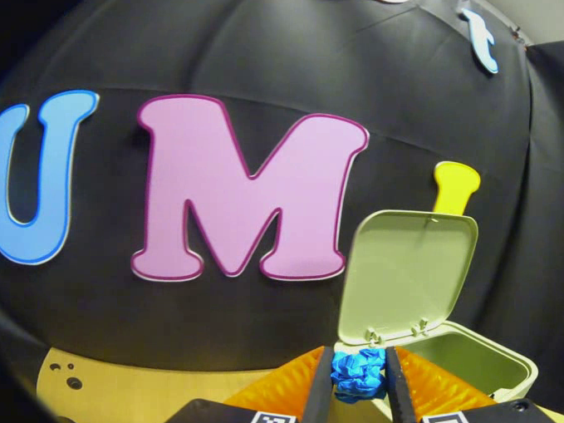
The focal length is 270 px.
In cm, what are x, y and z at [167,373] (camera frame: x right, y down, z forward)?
(-30.6, 40.3, 47.2)

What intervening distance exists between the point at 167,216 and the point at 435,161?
0.506m

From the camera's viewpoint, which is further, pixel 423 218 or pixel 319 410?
pixel 423 218

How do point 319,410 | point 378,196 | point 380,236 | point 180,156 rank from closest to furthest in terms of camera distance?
1. point 319,410
2. point 380,236
3. point 180,156
4. point 378,196

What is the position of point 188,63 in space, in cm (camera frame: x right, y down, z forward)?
(-16.4, -25.3, 33.4)

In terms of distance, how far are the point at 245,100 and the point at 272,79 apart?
5.7 centimetres

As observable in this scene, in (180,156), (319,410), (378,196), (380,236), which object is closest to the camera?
(319,410)

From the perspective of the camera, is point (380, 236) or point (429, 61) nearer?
point (380, 236)

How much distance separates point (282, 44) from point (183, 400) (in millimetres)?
769

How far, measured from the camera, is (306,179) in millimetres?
414

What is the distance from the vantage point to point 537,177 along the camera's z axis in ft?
1.755

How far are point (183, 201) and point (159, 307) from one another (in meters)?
0.207

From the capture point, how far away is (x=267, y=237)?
0.421m

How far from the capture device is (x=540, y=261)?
0.489 m

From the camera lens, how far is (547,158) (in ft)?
1.631

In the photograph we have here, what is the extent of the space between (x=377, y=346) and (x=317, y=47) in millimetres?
530

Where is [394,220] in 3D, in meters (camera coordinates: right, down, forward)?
(0.121, 0.011, 0.269)

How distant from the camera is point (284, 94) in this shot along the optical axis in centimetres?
38.0

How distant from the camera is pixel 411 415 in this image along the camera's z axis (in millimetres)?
55

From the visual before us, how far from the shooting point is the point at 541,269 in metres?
0.477

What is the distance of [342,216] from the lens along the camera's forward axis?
1.448 ft

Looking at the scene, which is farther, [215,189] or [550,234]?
[550,234]

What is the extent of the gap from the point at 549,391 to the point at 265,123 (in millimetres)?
1105
